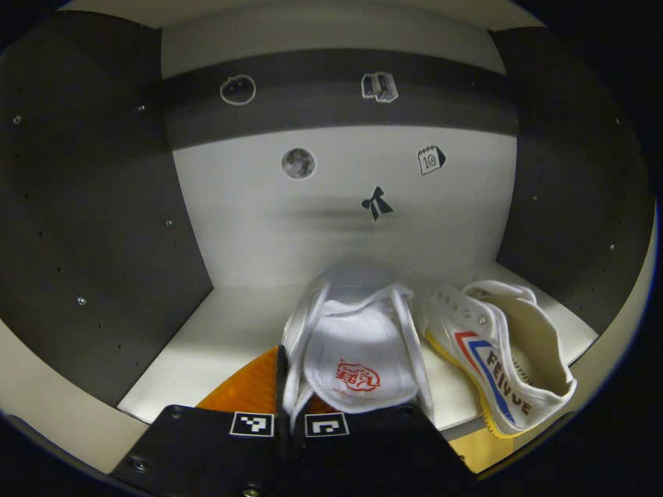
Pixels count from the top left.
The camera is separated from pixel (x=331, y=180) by 29.4 cm.
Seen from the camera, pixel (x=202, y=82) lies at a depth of 20.2 cm.
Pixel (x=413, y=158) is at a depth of 28.5 cm.
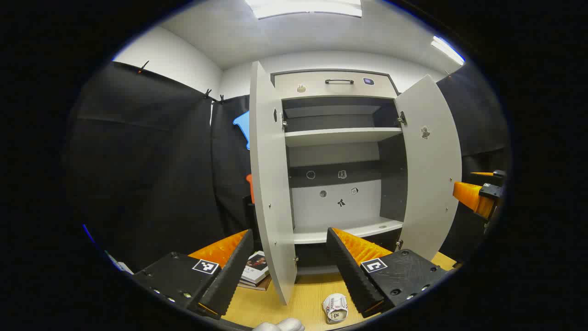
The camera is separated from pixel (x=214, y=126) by 93.3 cm.
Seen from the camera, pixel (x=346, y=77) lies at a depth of 49.9 cm.
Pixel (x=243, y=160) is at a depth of 92.3 cm.
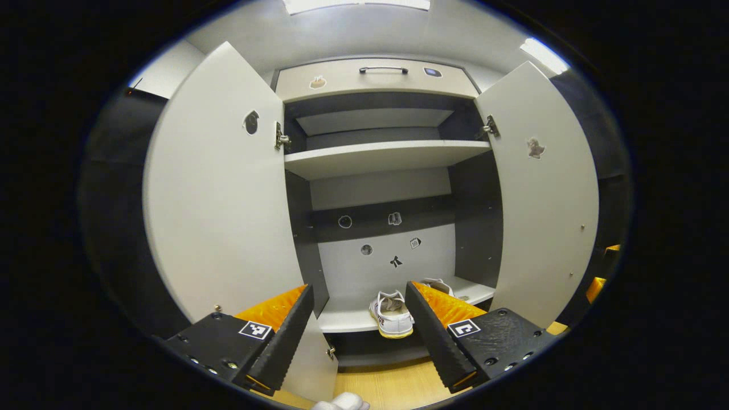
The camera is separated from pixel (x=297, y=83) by 31.3 cm.
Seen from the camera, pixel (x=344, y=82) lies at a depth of 31.6 cm.
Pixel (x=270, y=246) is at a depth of 24.0 cm.
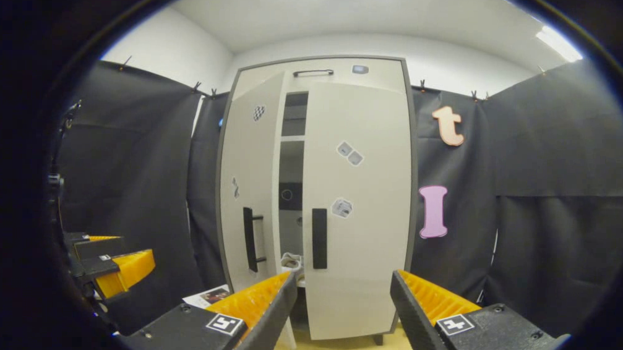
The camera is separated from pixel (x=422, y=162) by 91.7 cm.
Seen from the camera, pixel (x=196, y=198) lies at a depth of 106.8 cm.
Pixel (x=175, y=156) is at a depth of 98.3 cm.
